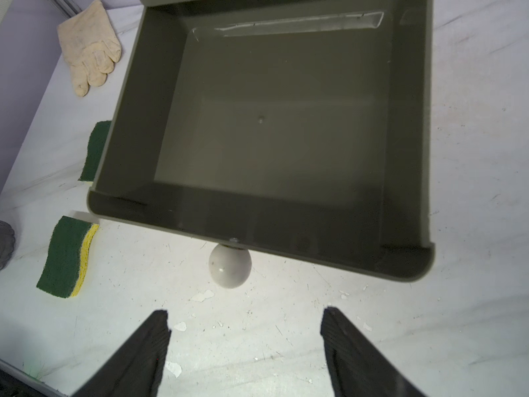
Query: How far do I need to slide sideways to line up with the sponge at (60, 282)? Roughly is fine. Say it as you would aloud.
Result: left: eleven inches
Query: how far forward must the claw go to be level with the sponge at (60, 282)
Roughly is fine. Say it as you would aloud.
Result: seven inches
